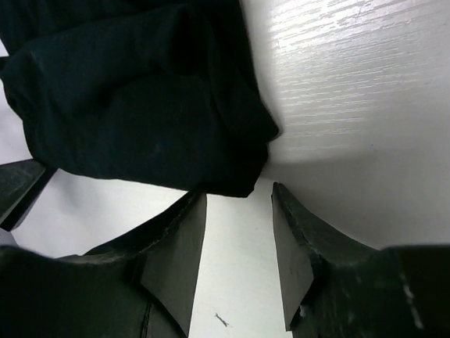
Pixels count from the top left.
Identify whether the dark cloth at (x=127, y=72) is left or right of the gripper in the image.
Left.
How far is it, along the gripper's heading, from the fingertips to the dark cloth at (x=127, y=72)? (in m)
0.041 meters.
